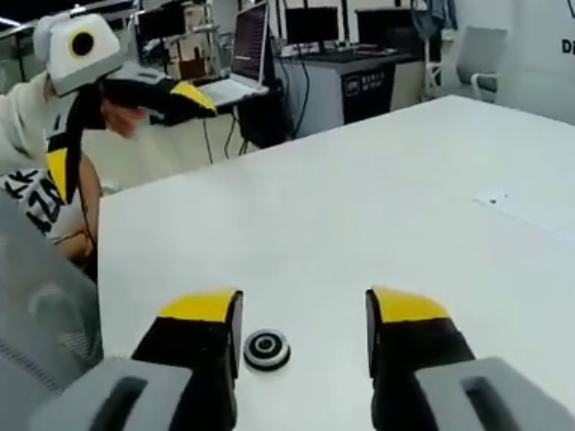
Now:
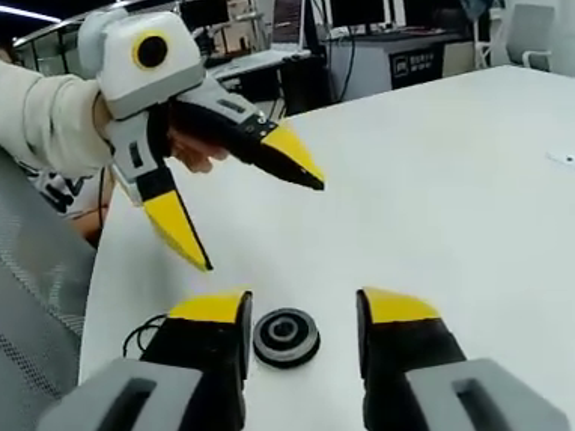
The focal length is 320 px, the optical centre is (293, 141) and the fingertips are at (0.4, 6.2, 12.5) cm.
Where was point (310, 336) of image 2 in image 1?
[284, 347]
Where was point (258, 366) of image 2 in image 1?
[247, 370]
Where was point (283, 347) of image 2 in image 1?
[266, 356]
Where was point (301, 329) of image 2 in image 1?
[278, 344]
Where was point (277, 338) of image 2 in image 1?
[261, 350]
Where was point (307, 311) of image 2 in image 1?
[281, 331]
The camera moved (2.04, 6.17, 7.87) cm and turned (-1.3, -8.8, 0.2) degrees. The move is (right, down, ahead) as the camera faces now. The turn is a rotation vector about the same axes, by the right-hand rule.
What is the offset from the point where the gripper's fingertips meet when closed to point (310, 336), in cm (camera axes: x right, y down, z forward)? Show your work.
In image 1: (284, 347)
Lens distortion: too large to triangulate
Depth by eye ≈ 17.2 cm
Right of the camera ≈ 1.1 cm
Down from the camera ≈ 12.2 cm
Offset = (right, down, depth) - fingertips = (1.1, 12.2, 17.2) - (0.4, 6.2, 12.5) = (0.7, 6.0, 4.7) cm
Between the fingers? no
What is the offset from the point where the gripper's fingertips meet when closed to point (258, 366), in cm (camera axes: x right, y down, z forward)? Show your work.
In image 1: (247, 370)
Lens distortion: too large to triangulate
Depth by eye ≈ 16.9 cm
Right of the camera ≈ -2.3 cm
Down from the camera ≈ 14.6 cm
Offset = (right, down, depth) - fingertips = (-2.3, 14.6, 16.9) - (0.4, 6.2, 12.5) = (-2.7, 8.4, 4.4) cm
Between the fingers? no
